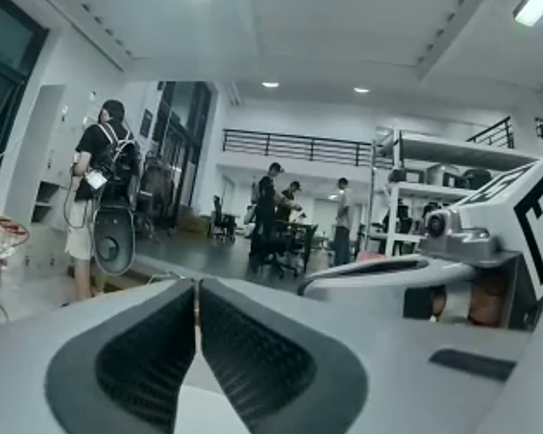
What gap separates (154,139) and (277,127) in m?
2.343

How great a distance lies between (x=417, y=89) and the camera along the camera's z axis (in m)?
2.782

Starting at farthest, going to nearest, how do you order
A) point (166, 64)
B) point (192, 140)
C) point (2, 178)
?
1. point (192, 140)
2. point (166, 64)
3. point (2, 178)

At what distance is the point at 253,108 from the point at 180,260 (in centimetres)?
324.4

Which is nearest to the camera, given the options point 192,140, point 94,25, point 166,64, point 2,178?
point 2,178

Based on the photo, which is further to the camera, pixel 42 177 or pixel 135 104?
pixel 135 104

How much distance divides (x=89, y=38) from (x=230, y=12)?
173.8 cm

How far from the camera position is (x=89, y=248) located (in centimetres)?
147.1

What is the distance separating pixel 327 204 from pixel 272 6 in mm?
3880

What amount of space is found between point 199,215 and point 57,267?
2866 millimetres

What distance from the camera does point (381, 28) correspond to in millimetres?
2143

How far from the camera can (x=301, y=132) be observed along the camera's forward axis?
491.3cm

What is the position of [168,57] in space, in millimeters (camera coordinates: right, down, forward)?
(-1270, -2070, 2791)

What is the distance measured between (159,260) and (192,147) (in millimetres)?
2322

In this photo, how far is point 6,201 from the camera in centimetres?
159.8

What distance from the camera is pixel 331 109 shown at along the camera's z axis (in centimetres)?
494.5

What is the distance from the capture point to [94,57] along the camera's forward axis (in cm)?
222.4

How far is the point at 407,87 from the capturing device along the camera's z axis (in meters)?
2.742

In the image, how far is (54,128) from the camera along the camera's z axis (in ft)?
5.286

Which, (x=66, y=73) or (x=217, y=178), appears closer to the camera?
(x=66, y=73)

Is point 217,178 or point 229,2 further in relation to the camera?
point 217,178

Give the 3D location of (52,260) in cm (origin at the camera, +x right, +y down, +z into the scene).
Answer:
(-197.5, 52.1, 192.7)

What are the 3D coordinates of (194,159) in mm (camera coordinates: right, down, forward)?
(-1391, -1031, 4570)
